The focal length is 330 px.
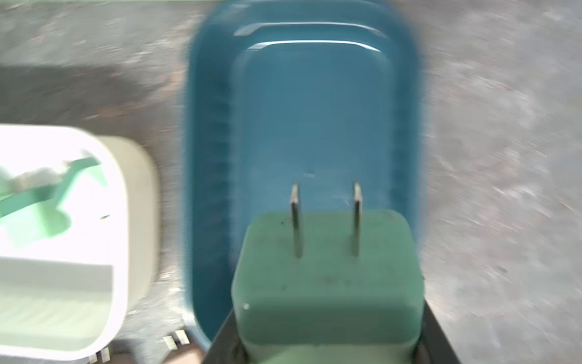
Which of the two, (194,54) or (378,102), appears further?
(378,102)

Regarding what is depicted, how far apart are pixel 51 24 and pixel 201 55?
0.189 metres

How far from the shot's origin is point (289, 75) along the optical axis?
10.99 inches

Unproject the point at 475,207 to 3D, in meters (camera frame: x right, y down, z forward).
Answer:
(0.157, 0.019, 0.269)

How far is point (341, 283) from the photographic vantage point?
0.234 ft

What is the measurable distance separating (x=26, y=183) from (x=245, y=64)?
24.0cm

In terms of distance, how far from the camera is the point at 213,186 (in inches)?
10.72

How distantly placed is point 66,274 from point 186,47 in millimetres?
234

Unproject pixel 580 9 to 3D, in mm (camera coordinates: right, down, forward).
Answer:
(234, -129, 231)

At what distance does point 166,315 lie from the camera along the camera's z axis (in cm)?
33.8

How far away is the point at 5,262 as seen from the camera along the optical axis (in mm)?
361

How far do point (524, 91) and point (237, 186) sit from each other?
0.837 feet

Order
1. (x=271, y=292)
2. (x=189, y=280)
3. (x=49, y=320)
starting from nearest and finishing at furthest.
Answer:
(x=271, y=292), (x=189, y=280), (x=49, y=320)

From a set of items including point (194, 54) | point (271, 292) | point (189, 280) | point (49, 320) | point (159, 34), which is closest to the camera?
point (271, 292)

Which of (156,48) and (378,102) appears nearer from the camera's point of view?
(378,102)

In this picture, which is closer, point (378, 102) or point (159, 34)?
point (378, 102)

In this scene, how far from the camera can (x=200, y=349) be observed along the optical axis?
312mm

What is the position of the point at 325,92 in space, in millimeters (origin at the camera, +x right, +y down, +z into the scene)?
(31, -73, 276)

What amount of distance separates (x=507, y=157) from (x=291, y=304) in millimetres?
264

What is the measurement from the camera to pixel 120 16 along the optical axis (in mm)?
308

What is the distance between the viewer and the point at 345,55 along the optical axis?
0.875ft

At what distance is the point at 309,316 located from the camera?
7.2cm

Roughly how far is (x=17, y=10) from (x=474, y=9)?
16.47 inches
